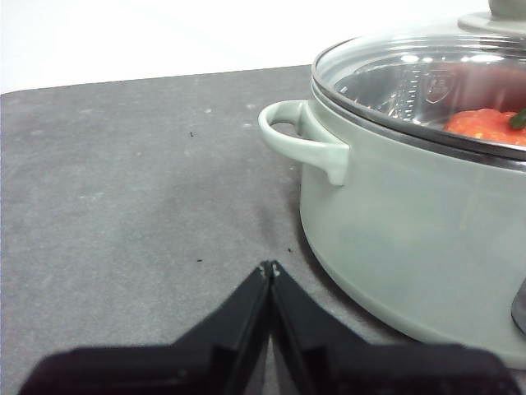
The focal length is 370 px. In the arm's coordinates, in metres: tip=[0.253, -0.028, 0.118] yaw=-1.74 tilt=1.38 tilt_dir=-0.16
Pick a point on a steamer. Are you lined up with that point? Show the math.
Steamer: at (412, 221)
Going straight down, the gripper lands: below the image
Error right in the image ≈ 0.068 m
Error up in the image ≈ 0.048 m
Image right, in the arm's axes = (cos(yaw), sin(yaw)) = (cos(-1.74), sin(-1.74)) = (-0.168, -0.986)
Image up, in the arm's axes = (-sin(yaw), cos(yaw)) = (0.986, -0.168)
Move = error right × image right + error up × image up = 0.068 × (-0.168, -0.986) + 0.048 × (0.986, -0.168) = (0.036, -0.075) m
Target = tip + move = (0.253, -0.028) + (0.036, -0.075) = (0.289, -0.103) m
Distance to move = √(0.036² + (-0.075)²) = 0.083 m
Lined up (within 0.02 m)? 0.083 ≥ 0.02, so no
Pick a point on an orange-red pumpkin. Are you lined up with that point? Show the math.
Orange-red pumpkin: at (485, 124)
Going straight down, the gripper lands: below the image
Error right in the image ≈ 0.145 m
Error up in the image ≈ 0.141 m
Image right, in the arm's axes = (cos(yaw), sin(yaw)) = (cos(-1.74), sin(-1.74)) = (-0.168, -0.986)
Image up, in the arm's axes = (-sin(yaw), cos(yaw)) = (0.986, -0.168)
Move = error right × image right + error up × image up = 0.145 × (-0.168, -0.986) + 0.141 × (0.986, -0.168) = (0.115, -0.167) m
Target = tip + move = (0.253, -0.028) + (0.115, -0.167) = (0.368, -0.195) m
Distance to move = √(0.115² + (-0.167)²) = 0.203 m
Lined up (within 0.02 m)? 0.203 ≥ 0.02, so no
